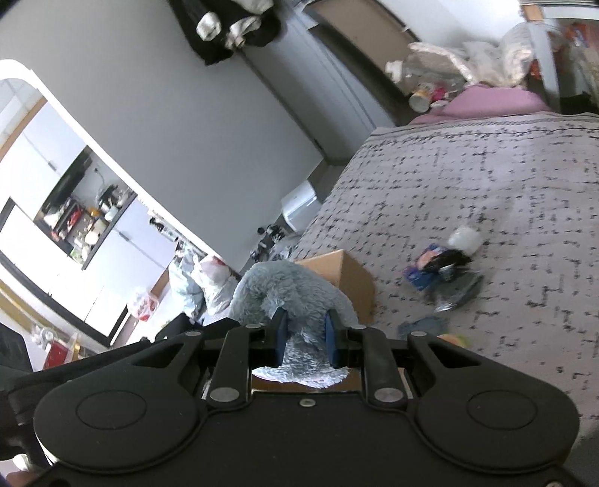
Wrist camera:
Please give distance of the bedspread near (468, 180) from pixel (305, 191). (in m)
Close to 1.098 metres.
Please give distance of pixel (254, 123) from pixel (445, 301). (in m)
Close to 1.440 metres.
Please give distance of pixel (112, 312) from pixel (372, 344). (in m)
Close to 3.184 metres.
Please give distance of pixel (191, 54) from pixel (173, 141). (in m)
Close to 0.492 metres.
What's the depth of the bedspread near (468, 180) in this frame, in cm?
Its depth is about 40.6 centimetres.
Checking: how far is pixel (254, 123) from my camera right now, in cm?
That's 142.9 centimetres.
